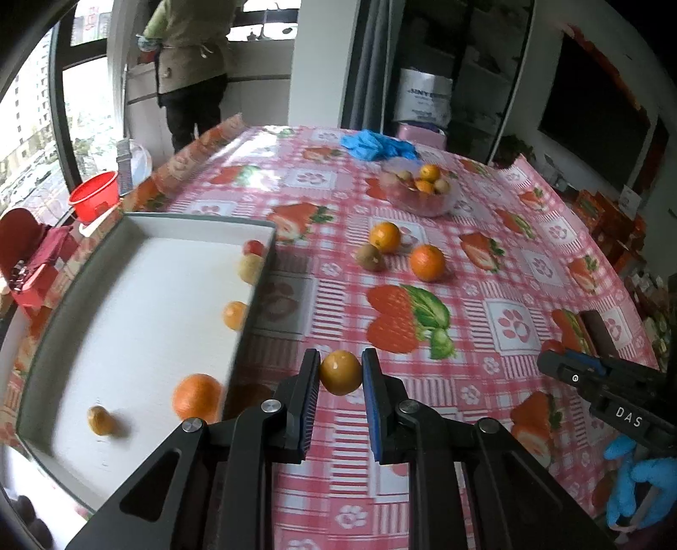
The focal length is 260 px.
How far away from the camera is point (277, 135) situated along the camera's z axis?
1.717ft

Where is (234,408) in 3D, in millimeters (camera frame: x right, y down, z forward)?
(-76, 84, 160)

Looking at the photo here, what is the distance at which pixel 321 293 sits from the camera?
0.238 m

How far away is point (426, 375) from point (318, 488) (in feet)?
0.395

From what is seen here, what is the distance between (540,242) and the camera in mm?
375

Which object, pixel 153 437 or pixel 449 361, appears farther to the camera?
pixel 449 361

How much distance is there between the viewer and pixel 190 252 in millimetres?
246

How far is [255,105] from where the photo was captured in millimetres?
1092

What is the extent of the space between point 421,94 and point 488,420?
1.409m

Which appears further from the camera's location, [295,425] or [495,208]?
[495,208]

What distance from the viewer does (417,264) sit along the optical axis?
0.829 ft

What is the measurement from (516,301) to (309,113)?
1261mm

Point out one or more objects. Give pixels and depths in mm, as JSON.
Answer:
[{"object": "orange", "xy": [197, 397], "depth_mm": 130}, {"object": "white tray", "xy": [140, 321], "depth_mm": 183}, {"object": "small yellow-orange fruit", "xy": [341, 372], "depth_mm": 106}, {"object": "tablecloth", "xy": [466, 262], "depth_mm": 298}, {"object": "brownish kiwi-like fruit", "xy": [369, 257], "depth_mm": 251}]

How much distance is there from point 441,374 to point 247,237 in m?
0.226

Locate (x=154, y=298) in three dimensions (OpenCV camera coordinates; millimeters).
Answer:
(-178, 8, 202)

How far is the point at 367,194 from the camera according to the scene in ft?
1.210

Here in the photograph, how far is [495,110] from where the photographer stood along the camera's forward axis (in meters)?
1.247
